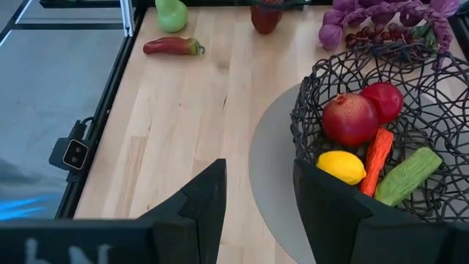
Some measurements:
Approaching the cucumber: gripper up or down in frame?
down
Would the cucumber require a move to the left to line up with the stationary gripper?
yes
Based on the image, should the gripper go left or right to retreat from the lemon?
left
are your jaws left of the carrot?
yes
